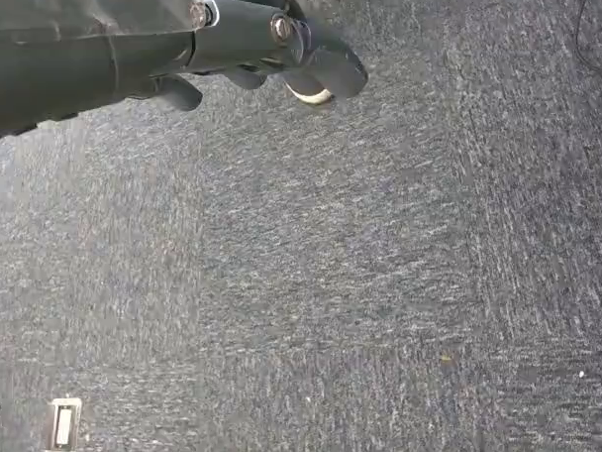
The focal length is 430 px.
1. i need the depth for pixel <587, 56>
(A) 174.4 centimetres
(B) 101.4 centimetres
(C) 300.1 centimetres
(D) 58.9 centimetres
D
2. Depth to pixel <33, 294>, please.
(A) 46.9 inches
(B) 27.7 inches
A
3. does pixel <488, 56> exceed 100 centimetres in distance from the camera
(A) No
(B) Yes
A
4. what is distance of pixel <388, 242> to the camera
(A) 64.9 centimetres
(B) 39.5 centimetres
A
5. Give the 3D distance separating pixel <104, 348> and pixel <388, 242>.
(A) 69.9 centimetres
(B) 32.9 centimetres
A
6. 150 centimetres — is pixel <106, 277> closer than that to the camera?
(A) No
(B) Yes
B
